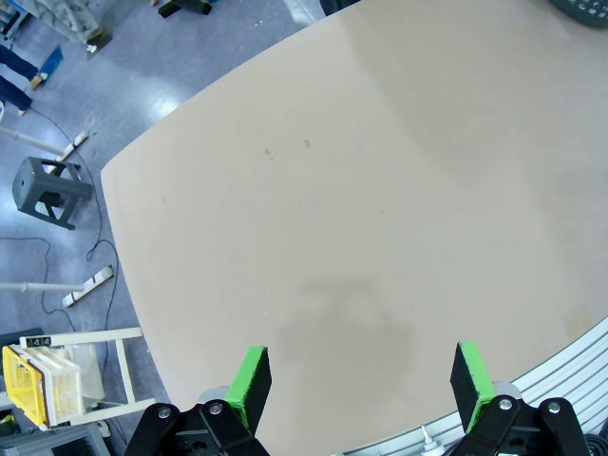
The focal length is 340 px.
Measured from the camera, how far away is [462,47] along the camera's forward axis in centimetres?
40.7

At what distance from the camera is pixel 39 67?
7.492ft

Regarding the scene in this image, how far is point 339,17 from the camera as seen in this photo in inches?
18.39

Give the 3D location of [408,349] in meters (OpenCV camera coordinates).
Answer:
(0.128, 0.142, 0.389)

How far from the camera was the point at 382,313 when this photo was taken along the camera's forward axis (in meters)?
0.404

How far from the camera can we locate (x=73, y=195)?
167.9 centimetres

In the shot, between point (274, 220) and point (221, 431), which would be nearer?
point (221, 431)

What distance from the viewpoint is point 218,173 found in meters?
0.495

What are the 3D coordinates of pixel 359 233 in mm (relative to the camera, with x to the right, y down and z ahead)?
(70, 1, 425)

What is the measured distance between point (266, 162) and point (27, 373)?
139.9 centimetres

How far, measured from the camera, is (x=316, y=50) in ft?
1.547

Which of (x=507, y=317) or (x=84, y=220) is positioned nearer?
(x=507, y=317)

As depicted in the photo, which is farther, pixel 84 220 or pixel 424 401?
pixel 84 220

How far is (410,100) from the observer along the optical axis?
0.422m

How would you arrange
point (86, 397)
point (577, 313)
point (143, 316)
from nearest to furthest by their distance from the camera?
point (577, 313)
point (143, 316)
point (86, 397)

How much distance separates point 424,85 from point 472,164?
0.416ft

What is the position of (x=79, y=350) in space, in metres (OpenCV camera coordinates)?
(-1.125, 0.590, 1.405)

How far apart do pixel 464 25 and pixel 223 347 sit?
23.31 inches

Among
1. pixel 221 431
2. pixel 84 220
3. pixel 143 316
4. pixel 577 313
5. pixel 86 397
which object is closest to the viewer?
pixel 221 431

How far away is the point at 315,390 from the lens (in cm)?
41.6

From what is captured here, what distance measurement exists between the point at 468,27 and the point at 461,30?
16 mm

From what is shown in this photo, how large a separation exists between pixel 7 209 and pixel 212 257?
9.740ft

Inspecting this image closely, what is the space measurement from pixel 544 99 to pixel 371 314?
38.0 centimetres
